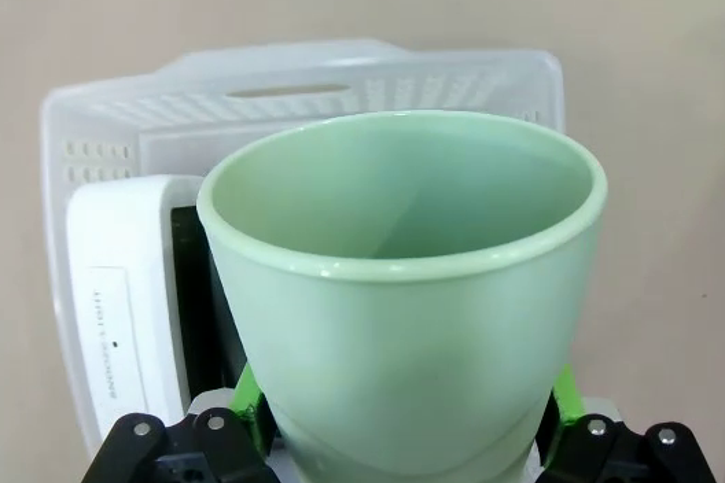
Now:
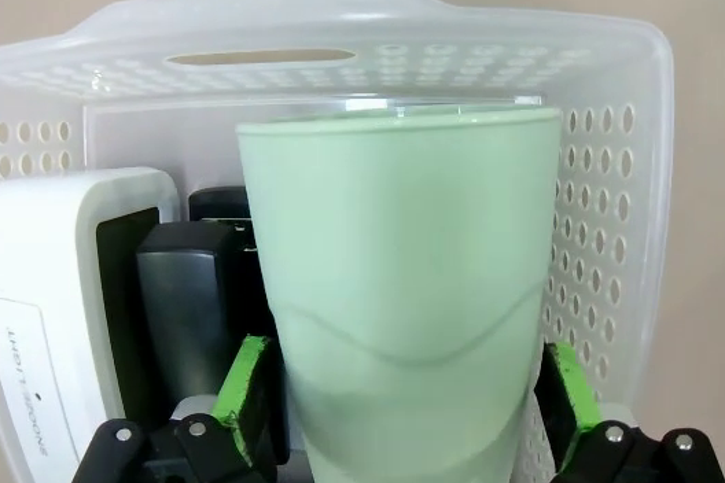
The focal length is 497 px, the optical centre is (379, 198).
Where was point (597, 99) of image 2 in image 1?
[520, 107]
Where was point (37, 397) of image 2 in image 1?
[114, 345]
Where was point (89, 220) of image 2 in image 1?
[166, 205]
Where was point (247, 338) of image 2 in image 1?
hidden
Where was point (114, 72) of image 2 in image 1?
[178, 103]
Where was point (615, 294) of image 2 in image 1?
hidden
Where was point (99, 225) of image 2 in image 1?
[172, 210]
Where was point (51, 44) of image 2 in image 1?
[140, 81]
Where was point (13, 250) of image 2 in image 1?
[104, 230]
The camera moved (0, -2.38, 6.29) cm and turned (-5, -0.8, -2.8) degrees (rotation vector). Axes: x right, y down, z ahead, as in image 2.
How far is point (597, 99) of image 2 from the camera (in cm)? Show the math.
Same point in image 1: (520, 107)
Lens distortion: too large to triangulate
Depth ≈ 13.6 cm
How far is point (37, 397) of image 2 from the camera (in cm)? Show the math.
Same point in image 1: (114, 345)
Lens distortion: too large to triangulate
Depth ≈ 12.6 cm
